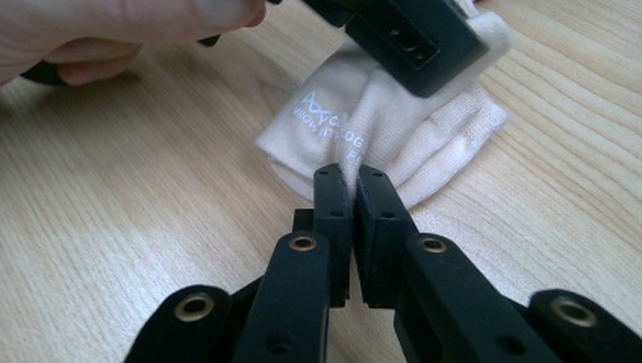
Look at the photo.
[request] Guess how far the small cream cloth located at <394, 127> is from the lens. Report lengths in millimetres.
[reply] 99 mm
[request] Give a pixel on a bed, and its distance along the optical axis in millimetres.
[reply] The camera can't see the bed from here.
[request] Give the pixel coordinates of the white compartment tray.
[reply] This photo doesn't show any white compartment tray.
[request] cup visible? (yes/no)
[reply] no
